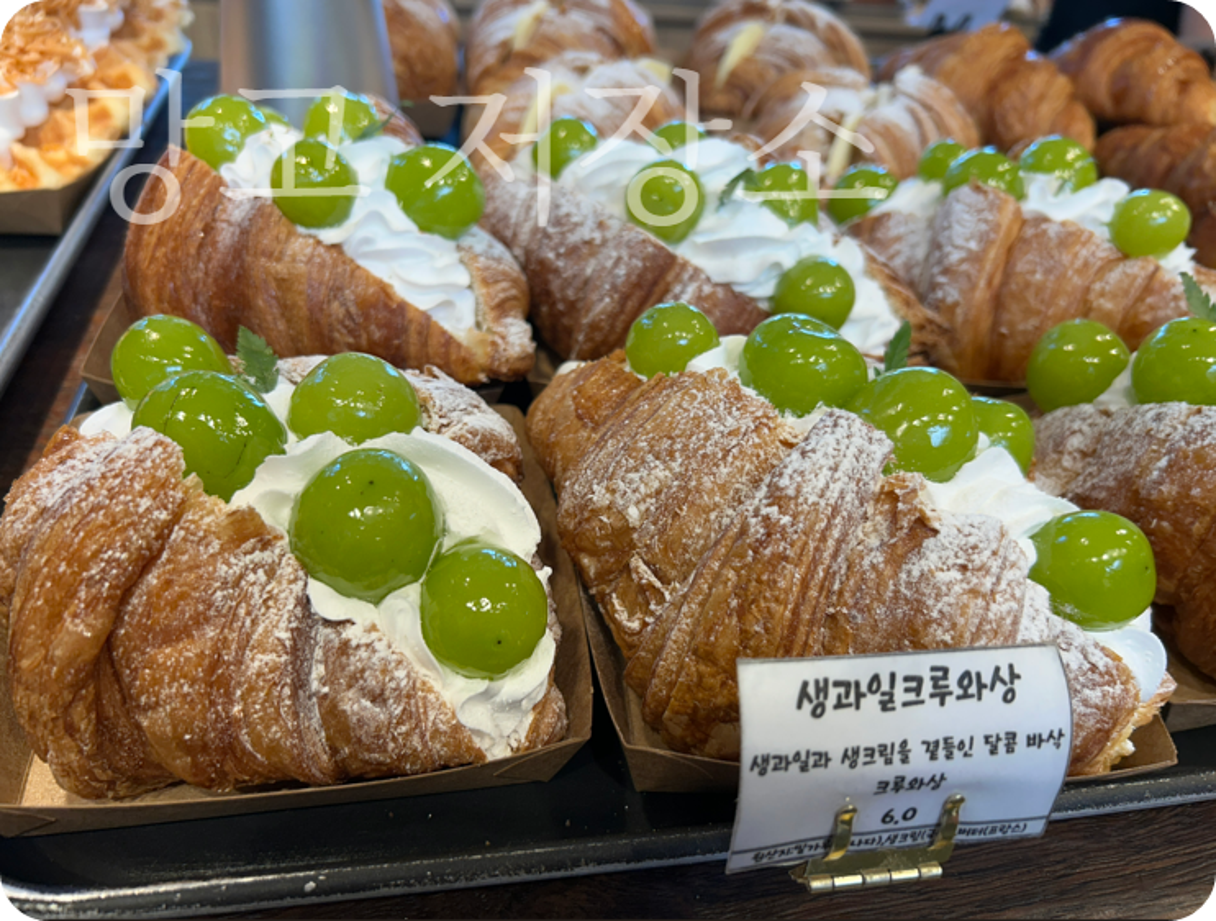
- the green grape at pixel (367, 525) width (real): 1.1 in.
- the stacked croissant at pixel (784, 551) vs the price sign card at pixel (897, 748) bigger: The stacked croissant.
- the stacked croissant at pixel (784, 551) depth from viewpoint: 9.2 in.
